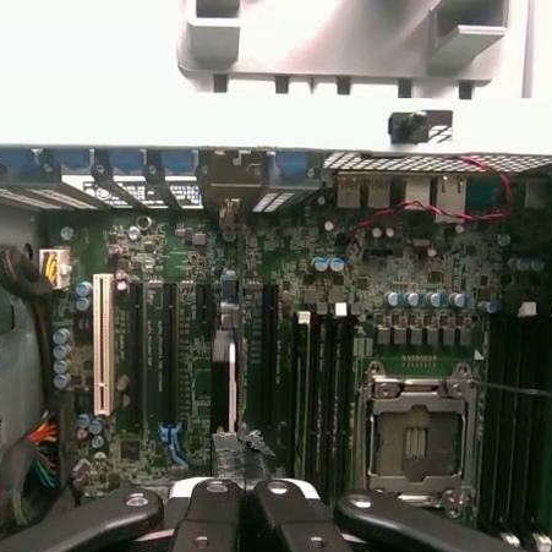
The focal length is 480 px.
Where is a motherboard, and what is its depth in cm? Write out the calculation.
Pixel: (340, 324)
Endpoints: (54, 342), (549, 354)
Apparent span = √((549 - 54)² + (354 - 342)²) = 495 px
True span ≈ 30.9 cm
Distance = focal length · true span / apparent span = 480 · 30.9 / 495 = 30.0 cm
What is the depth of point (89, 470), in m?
0.308
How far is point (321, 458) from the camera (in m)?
0.305
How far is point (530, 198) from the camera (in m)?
0.272
